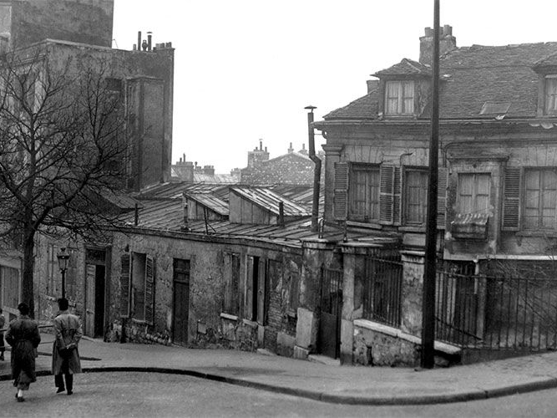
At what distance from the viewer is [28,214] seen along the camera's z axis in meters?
22.2

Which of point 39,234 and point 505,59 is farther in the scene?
point 39,234

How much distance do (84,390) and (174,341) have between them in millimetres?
12624

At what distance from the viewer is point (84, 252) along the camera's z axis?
32.2 m

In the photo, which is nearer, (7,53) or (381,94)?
(381,94)

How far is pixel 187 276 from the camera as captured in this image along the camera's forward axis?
27171 millimetres

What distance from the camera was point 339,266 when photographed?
19.2m

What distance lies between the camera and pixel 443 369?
1485cm

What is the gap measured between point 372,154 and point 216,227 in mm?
4955

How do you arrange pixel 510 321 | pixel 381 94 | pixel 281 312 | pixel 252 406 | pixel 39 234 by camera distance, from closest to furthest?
pixel 252 406
pixel 510 321
pixel 281 312
pixel 381 94
pixel 39 234

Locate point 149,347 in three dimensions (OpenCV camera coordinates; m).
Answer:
(-3.74, 4.00, 27.47)

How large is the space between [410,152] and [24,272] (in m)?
10.7

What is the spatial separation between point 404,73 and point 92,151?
13955mm

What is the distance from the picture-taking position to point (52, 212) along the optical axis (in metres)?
26.5

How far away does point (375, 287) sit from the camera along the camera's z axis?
17.4 metres

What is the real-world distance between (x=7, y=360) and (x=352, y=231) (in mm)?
10288

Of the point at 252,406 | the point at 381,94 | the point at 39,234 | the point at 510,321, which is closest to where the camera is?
the point at 252,406

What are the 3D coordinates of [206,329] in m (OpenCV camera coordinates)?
(-1.97, 3.30, 26.00)

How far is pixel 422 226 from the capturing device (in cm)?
2536

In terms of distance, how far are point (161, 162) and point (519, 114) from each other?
19.4 m

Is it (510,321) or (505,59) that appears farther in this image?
(505,59)

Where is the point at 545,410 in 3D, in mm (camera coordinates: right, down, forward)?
(3169, 2391, 11259)

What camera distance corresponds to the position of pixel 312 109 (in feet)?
90.8
